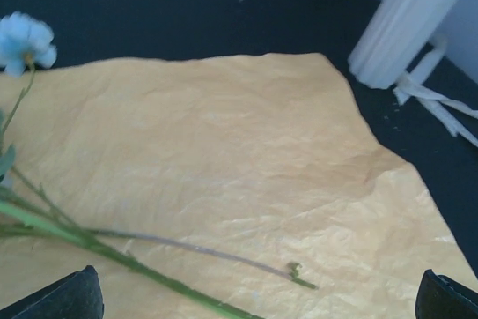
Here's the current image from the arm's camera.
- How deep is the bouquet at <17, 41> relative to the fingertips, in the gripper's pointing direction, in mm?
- 302mm.
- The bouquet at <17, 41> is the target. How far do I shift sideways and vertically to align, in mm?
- 255mm to the left, 40mm up.
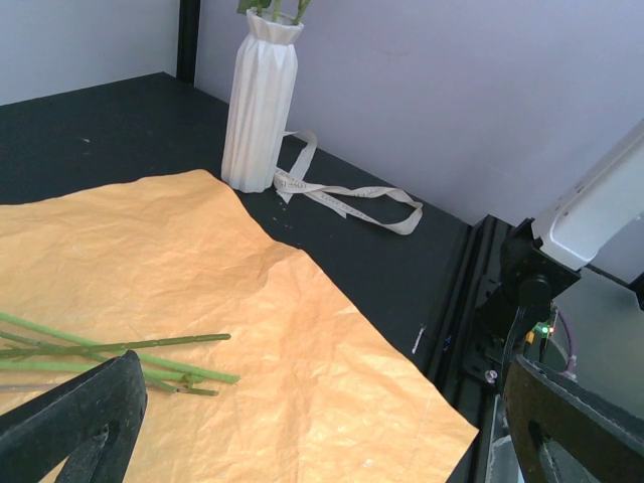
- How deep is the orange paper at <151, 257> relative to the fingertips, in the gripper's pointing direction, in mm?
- 326mm.
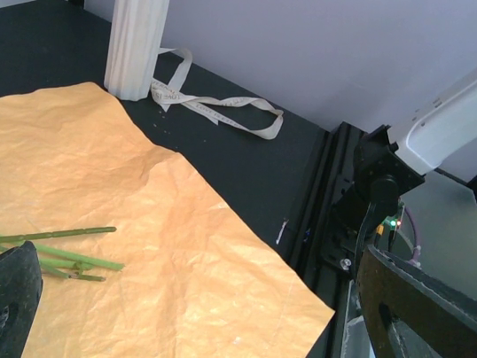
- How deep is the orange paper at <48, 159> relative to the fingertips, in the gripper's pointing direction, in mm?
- 328mm.
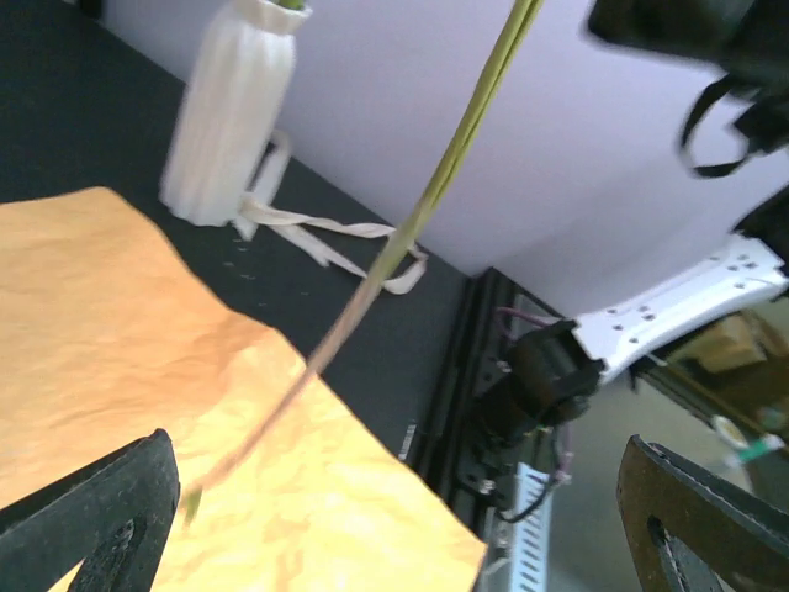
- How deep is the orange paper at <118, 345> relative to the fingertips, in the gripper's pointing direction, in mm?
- 257mm.
